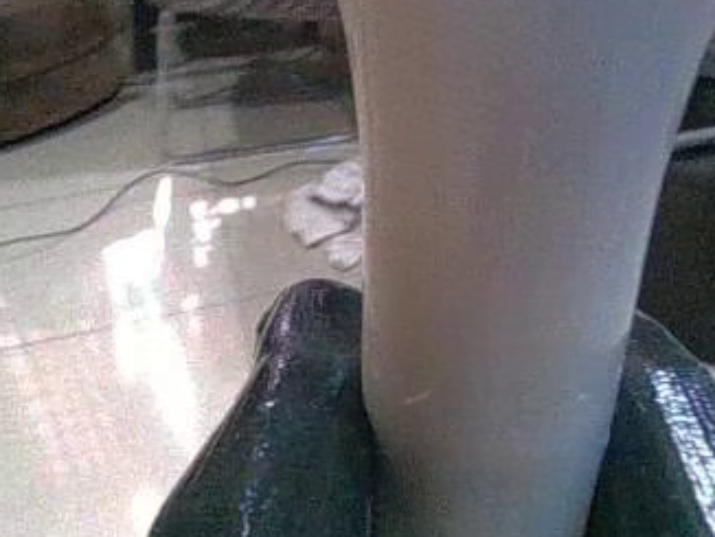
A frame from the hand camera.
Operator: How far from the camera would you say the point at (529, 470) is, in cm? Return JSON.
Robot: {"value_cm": 6.8}
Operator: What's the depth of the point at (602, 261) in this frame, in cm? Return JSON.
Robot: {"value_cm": 6.1}
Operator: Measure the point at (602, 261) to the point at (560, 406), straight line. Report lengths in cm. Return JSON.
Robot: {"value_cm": 1.2}
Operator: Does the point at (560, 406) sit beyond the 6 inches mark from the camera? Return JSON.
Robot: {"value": false}
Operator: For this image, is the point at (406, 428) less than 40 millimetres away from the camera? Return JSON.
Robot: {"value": false}
